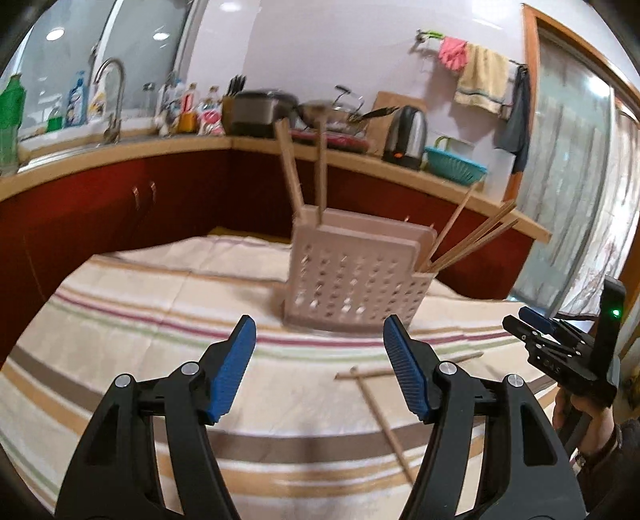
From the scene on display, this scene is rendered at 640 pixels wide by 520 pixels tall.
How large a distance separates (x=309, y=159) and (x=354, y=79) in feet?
2.420

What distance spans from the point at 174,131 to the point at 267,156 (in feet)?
2.058

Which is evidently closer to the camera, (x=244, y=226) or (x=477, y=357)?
(x=477, y=357)

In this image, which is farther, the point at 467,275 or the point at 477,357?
the point at 467,275

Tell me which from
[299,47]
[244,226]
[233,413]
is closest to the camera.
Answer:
[233,413]

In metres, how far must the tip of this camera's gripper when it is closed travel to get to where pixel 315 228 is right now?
0.128

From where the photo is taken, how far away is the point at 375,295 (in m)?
0.284

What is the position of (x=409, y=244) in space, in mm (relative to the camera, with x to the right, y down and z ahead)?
(93, -15, 250)

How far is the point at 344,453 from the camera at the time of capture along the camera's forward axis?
172 mm

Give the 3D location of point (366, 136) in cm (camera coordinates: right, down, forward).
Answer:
(21.9, -58.6, 107.1)

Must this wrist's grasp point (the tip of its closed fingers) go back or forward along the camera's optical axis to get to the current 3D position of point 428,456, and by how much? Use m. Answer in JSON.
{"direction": "back", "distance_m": 0.086}

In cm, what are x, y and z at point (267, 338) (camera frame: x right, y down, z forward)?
(-6.6, 9.7, 28.5)

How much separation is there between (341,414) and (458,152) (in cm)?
101.7

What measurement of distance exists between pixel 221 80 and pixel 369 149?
1.044 m

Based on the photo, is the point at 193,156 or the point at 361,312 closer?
the point at 361,312

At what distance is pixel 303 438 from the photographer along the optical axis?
0.182m

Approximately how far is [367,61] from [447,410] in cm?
142.6

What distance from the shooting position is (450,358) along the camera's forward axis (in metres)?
0.295

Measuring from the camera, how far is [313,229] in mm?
241

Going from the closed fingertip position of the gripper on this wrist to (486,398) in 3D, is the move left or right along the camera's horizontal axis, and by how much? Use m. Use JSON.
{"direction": "right", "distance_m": 0.058}

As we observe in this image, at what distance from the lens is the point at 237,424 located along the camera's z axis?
180 millimetres

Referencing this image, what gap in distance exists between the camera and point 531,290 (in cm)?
117.6

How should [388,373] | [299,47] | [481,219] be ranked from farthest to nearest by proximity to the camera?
[299,47], [481,219], [388,373]

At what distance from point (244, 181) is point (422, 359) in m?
0.915

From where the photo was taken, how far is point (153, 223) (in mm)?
630

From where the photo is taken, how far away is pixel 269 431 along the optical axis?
182 mm

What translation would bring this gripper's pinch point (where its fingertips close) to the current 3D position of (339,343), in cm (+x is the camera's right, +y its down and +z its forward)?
(2.3, 7.3, 17.1)
